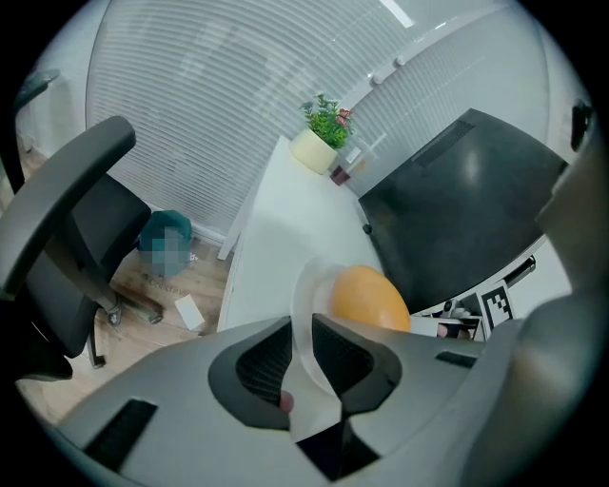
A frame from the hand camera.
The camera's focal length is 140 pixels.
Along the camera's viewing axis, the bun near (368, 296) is 11.3 centimeters out.
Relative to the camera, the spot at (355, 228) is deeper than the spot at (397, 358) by 28.9 centimeters.
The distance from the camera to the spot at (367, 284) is 11.8 centimeters.
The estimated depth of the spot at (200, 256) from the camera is 72.8 centimeters.
